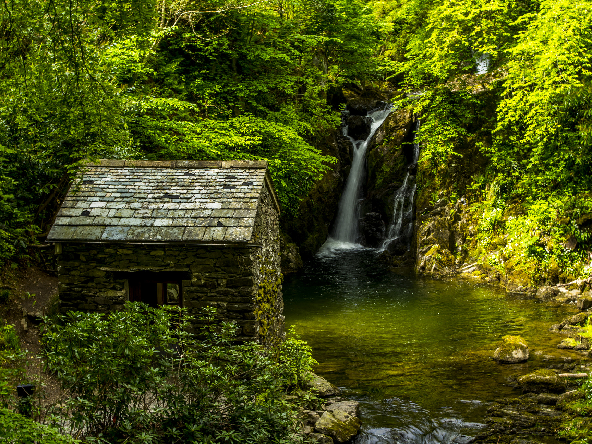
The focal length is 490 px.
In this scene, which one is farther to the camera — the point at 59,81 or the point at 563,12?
the point at 563,12

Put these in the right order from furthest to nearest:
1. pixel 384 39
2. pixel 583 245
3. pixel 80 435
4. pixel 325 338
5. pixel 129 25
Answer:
pixel 384 39, pixel 583 245, pixel 325 338, pixel 129 25, pixel 80 435

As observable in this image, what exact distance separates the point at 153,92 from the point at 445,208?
12.7 meters

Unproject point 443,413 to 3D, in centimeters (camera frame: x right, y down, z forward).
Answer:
(253, 329, 853)

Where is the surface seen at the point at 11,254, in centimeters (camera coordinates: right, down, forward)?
(-616, 71, 1055)

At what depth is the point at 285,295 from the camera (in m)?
17.8

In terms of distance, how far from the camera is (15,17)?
5.11 meters

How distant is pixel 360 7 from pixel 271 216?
16915 millimetres

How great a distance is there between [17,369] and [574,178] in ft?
56.4

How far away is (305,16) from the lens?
899 inches

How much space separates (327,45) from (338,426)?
64.9 feet

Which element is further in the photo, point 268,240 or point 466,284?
point 466,284

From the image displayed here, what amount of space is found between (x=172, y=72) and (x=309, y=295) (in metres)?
9.11

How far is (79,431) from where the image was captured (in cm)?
459

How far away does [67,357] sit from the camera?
4781mm

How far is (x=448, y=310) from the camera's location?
580 inches

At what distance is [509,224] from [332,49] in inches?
469

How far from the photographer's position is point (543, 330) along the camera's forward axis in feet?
40.5

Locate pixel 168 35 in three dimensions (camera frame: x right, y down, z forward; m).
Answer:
(-4.58, -6.70, 17.66)

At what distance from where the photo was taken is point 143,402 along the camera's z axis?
17.1 ft

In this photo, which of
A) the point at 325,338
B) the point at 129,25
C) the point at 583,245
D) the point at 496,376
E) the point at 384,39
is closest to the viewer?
the point at 129,25

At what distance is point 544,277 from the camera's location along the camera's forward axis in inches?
643
